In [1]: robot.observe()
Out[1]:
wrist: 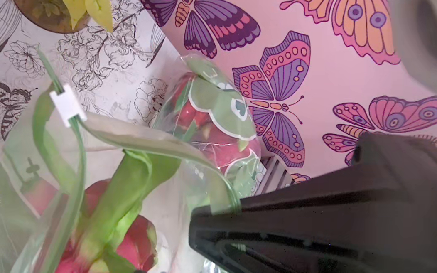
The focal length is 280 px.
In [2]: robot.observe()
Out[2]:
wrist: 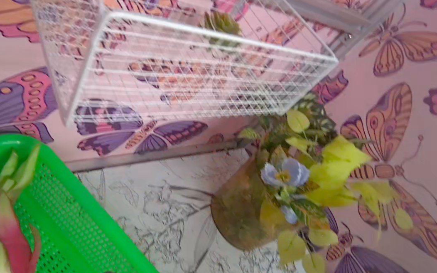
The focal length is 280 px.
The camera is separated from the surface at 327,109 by 77.3 cm.
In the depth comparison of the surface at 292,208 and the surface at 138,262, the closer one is the surface at 138,262.
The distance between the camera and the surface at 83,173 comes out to 49.9 cm.
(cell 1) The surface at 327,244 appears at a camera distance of 11.2 cm.
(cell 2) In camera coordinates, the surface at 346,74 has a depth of 74.4 cm.
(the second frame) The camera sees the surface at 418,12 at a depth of 65.7 cm.
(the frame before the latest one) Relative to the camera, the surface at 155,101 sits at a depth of 53.5 cm.
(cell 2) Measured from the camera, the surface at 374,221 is 73.1 cm away.
